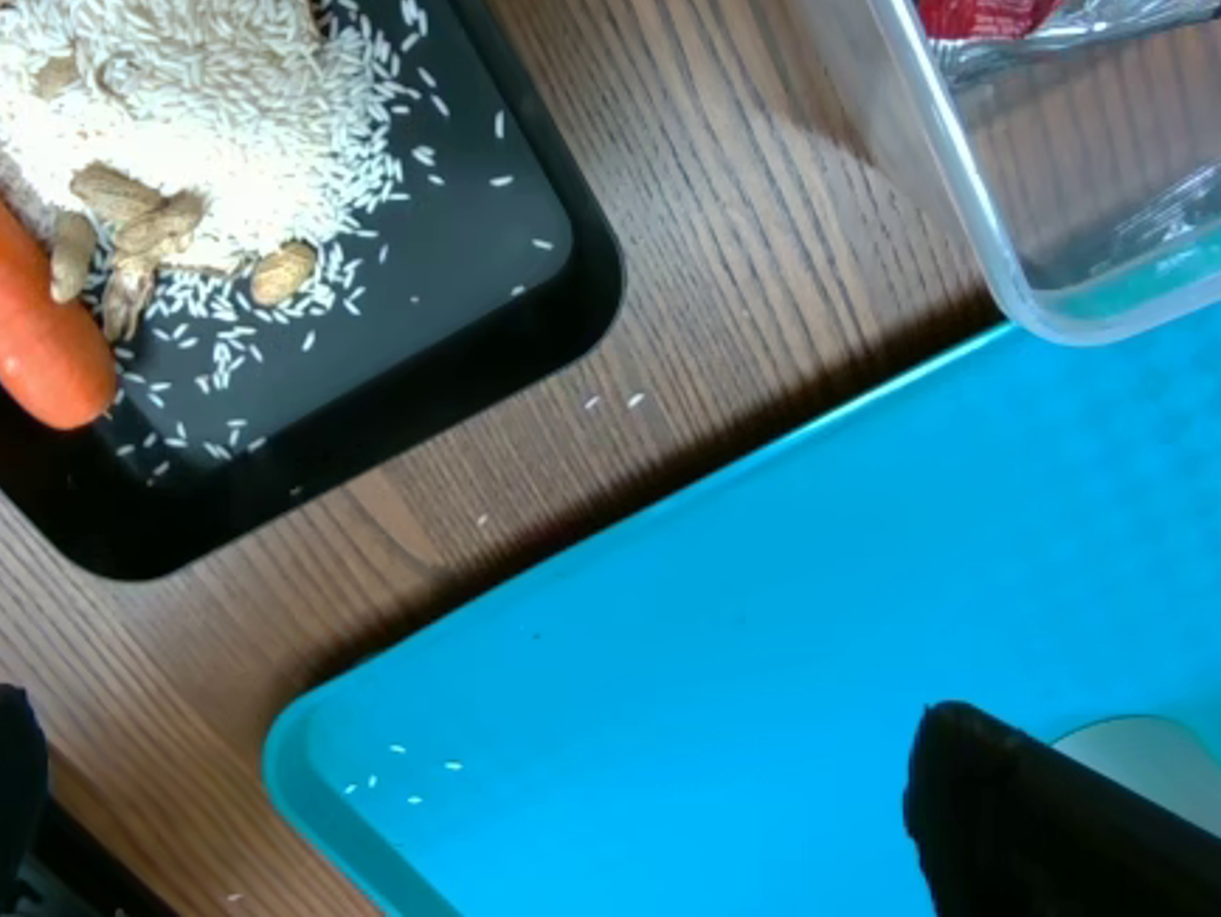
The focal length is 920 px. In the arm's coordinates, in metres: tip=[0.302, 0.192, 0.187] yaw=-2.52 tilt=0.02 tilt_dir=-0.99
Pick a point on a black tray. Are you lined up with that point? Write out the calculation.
Black tray: pixel (485, 308)
Spot straight below the gripper: (476, 248)
Offset right in the image ≈ 0.003 m
Offset up in the image ≈ -0.018 m
Image right, in the arm's axes = (cos(yaw), sin(yaw)) = (cos(-2.52), sin(-2.52)) = (-0.813, -0.582)
Image up, in the arm's axes = (-sin(yaw), cos(yaw)) = (0.582, -0.813)
Move = offset right × image right + offset up × image up = 0.003 × (-0.813, -0.582) + (-0.018) × (0.582, -0.813) = (-0.013, 0.013) m
New position = tip + move = (0.302, 0.192) + (-0.013, 0.013) = (0.289, 0.205) m
Length of the move = √((-0.013)² + 0.013²) = 0.018 m
Lined up (within 0.02 m)? 0.018 < 0.02, so yes
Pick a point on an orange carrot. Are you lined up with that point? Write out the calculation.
Orange carrot: pixel (40, 341)
Spot straight below the gripper: (476, 248)
Offset right in the image ≈ -0.122 m
Offset up in the image ≈ -0.021 m
Image right, in the arm's axes = (cos(yaw), sin(yaw)) = (cos(-2.52), sin(-2.52)) = (-0.813, -0.582)
Image up, in the arm's axes = (-sin(yaw), cos(yaw)) = (0.582, -0.813)
Move = offset right × image right + offset up × image up = -0.122 × (-0.813, -0.582) + (-0.021) × (0.582, -0.813) = (0.087, 0.088) m
New position = tip + move = (0.302, 0.192) + (0.087, 0.088) = (0.389, 0.280) m
Length of the move = √(0.087² + 0.088²) = 0.124 m
Lined up (within 0.02 m)? 0.124 ≥ 0.02, so no
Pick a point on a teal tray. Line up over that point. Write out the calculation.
Teal tray: pixel (1053, 538)
Spot straight below the gripper: (476, 248)
Offset right in the image ≈ 0.199 m
Offset up in the image ≈ -0.098 m
Image right, in the arm's axes = (cos(yaw), sin(yaw)) = (cos(-2.52), sin(-2.52)) = (-0.813, -0.582)
Image up, in the arm's axes = (-sin(yaw), cos(yaw)) = (0.582, -0.813)
Move = offset right × image right + offset up × image up = 0.199 × (-0.813, -0.582) + (-0.098) × (0.582, -0.813) = (-0.219, -0.036) m
New position = tip + move = (0.302, 0.192) + (-0.219, -0.036) = (0.083, 0.156) m
Length of the move = √((-0.219)² + (-0.036)²) = 0.222 m
Lined up before the move (within 0.02 m)? 0.222 ≥ 0.02, so no
